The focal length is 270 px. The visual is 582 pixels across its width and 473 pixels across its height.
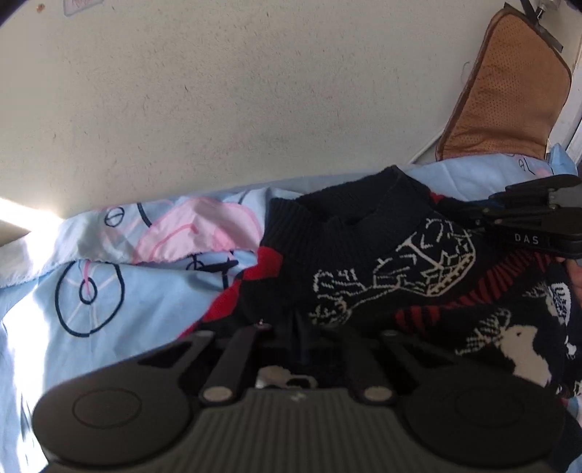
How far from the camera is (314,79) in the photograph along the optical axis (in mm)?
193

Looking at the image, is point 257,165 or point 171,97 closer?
point 171,97

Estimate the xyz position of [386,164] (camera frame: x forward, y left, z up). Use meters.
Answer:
(0.298, -0.105, 0.101)

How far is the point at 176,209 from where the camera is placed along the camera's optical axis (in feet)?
0.72

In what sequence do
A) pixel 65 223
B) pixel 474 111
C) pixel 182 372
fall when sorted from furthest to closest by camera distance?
pixel 474 111, pixel 65 223, pixel 182 372

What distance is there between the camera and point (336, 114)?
0.748 feet

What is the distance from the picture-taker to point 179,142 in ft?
0.67

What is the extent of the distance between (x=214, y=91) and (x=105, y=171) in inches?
4.80

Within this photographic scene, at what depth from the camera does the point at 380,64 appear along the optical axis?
0.631 ft

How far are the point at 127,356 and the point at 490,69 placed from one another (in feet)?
1.38

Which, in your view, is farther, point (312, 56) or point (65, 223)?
point (65, 223)

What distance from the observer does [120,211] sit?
21.5cm

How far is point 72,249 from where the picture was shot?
18.2 cm

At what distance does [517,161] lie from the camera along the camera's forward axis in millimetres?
286

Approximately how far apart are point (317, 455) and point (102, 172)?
0.26 meters

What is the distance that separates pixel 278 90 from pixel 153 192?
149 millimetres

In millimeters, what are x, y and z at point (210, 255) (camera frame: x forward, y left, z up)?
(189, 63, -4)
